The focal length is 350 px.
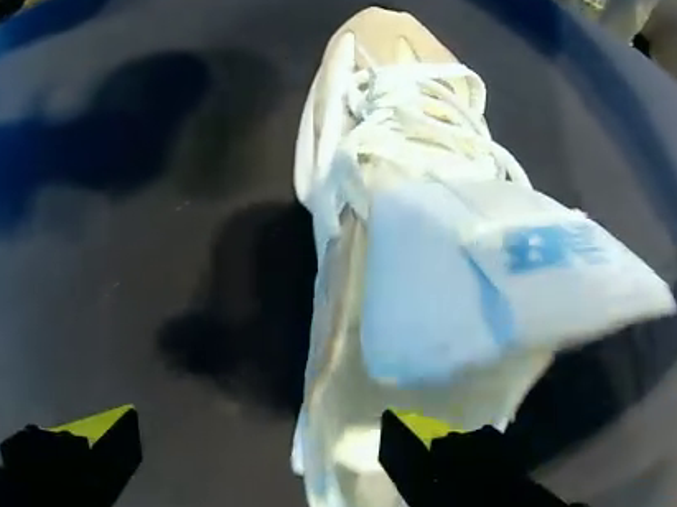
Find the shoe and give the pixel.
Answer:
[399,155]

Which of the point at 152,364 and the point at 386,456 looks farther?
the point at 152,364

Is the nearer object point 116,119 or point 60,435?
point 60,435

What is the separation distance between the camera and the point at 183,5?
20.4cm

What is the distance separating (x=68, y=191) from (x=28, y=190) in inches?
1.80

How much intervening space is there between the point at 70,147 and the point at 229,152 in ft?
0.419

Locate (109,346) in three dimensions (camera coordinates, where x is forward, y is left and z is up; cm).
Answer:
(18.9, 15.0, -6.2)

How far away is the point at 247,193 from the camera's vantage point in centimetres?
20.2

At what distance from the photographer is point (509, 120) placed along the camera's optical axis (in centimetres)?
22.2

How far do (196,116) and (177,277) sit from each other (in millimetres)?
106

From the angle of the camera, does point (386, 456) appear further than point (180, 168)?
No

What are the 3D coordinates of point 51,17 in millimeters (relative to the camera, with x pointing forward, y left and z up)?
(191, 254, 245)

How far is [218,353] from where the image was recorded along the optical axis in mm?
196

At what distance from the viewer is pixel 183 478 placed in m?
0.190

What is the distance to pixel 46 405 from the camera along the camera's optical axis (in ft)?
0.592

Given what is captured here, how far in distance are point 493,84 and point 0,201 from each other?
40.1 centimetres

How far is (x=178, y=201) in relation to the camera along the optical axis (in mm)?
198

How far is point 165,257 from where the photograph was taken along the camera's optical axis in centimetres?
19.5
